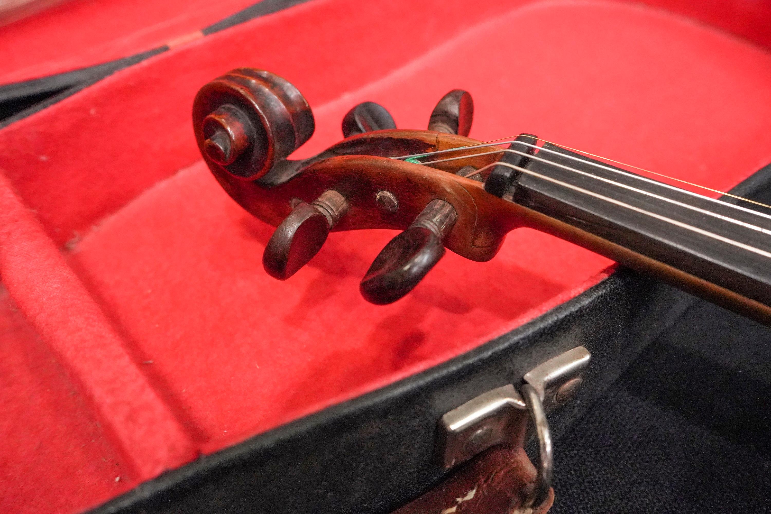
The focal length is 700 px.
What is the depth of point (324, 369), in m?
0.28
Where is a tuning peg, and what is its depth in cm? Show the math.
Location: (409, 255)
Edges: (369, 301), (452, 206)
Size in the image = √((452 - 369)² + (301 - 206)²) = 126 px
True size ≈ 3.9 cm
Depth = focal length × true size / size in the image = 700 × 3.9 / 126 = 21.7 cm
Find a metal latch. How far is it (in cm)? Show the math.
Location: (513, 415)
Edges: (441, 461), (590, 355)
Size in the image = √((590 - 441)² + (461 - 355)²) = 183 px
True size ≈ 5.5 cm
Depth = focal length × true size / size in the image = 700 × 5.5 / 183 = 21.0 cm
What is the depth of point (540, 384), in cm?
21.2
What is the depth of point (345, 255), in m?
0.32
